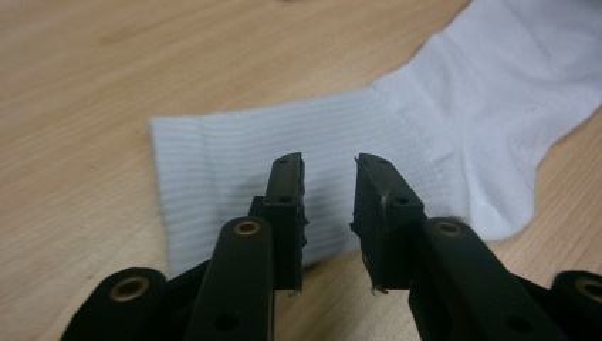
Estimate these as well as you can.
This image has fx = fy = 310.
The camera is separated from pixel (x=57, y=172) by 12.4 centimeters.
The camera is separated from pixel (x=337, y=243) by 11.9 centimeters.
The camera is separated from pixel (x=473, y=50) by 16.2 centimeters.
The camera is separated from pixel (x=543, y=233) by 12.5 centimeters.
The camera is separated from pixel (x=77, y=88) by 14.1 centimeters.
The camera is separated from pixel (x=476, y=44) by 16.4 centimeters.
